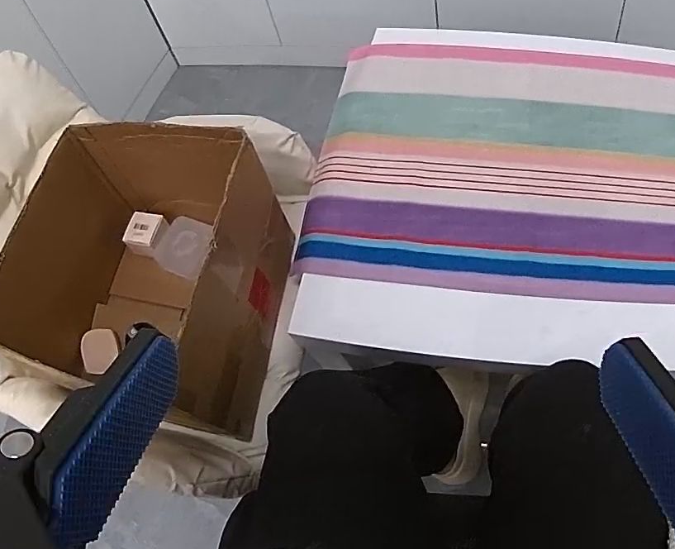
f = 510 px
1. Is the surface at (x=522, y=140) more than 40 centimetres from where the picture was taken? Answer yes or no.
Yes.
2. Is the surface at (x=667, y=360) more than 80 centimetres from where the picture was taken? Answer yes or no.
No.
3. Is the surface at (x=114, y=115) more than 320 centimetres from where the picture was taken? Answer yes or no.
No.
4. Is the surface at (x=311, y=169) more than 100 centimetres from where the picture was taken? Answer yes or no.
No.
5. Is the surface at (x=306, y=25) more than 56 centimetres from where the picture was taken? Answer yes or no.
Yes.
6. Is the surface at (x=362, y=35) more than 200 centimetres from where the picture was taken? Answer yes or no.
No.
